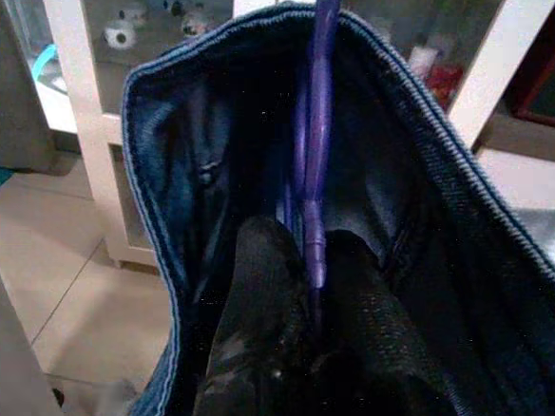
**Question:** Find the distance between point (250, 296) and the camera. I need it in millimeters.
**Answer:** 65 mm.

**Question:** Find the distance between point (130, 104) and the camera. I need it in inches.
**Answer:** 3.5 in.

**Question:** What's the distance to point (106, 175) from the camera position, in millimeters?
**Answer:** 823 mm.

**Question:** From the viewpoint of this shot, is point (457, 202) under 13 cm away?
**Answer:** Yes.

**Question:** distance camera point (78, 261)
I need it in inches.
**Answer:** 41.0 in.

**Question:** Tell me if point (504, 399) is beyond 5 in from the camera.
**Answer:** No.

